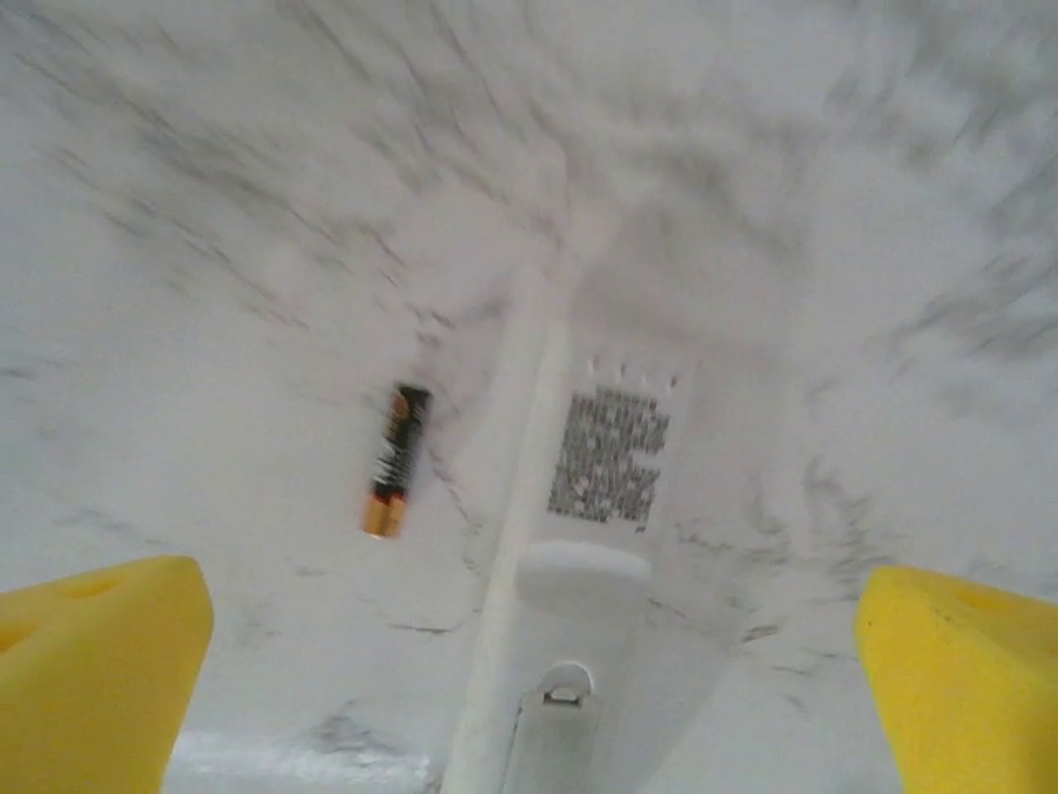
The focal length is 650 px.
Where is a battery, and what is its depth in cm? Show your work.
Location: (387, 500)
Edges: (379, 536), (413, 386)
Apparent size = sqrt((413 - 379)**2 + (536 - 386)**2) = 154 px
Actual size ~ 4.4 cm
Depth = focal length * actual size / apparent size = 650 * 4.4 / 154 = 18.6 cm
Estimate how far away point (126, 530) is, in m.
0.169
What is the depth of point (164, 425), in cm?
17.1
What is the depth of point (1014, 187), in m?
0.256
